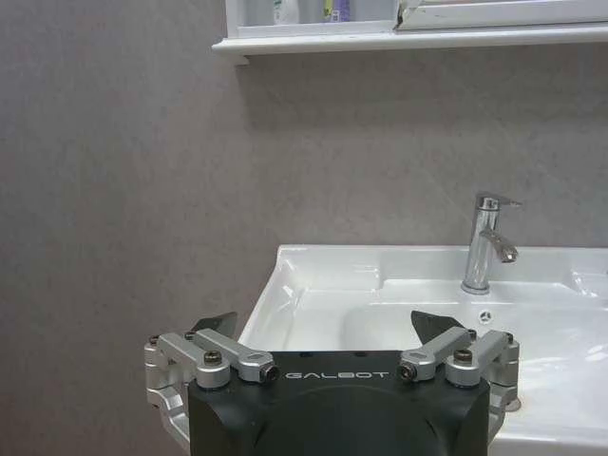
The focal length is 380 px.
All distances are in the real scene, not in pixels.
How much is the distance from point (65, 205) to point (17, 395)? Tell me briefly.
The distance is about 57.2 centimetres.
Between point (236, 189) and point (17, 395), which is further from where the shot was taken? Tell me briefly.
Farther: point (17, 395)
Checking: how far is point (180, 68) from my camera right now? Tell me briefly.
It's 72.8 centimetres away.
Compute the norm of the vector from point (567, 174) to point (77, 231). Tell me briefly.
About 103.9 centimetres, straight-line.
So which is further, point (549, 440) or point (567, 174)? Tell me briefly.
That's point (567, 174).
